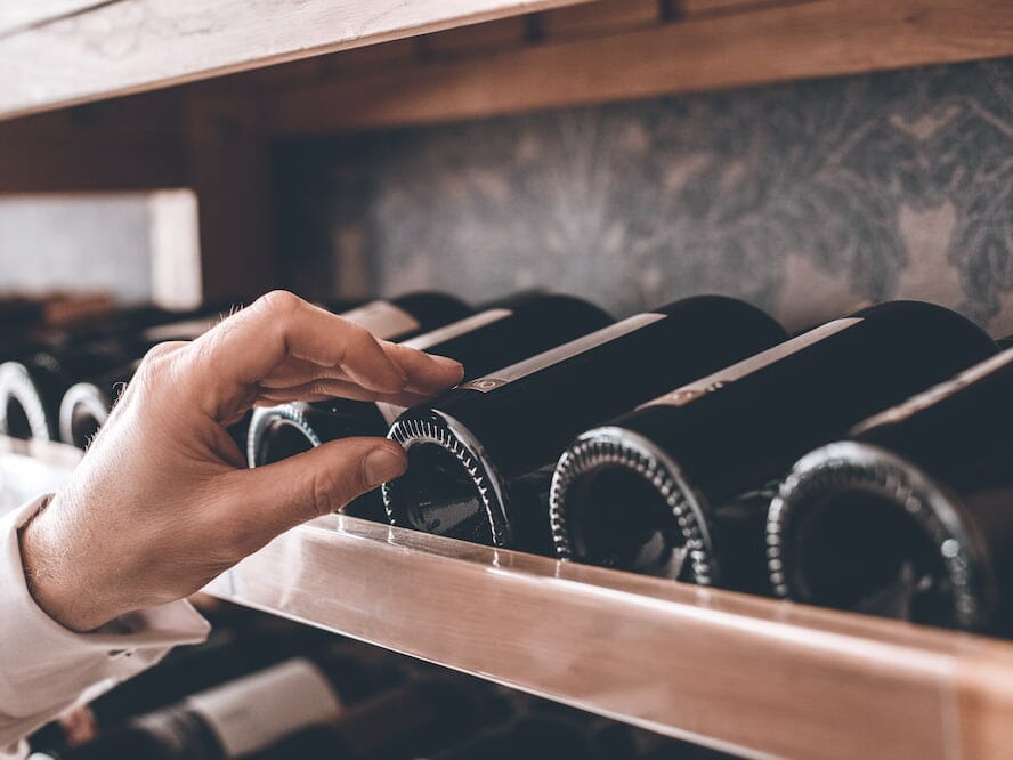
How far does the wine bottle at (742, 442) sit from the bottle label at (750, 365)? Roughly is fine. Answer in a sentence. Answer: Going straight from the bottle label at (750, 365) to the wine bottle at (742, 442) covers 0.06m.
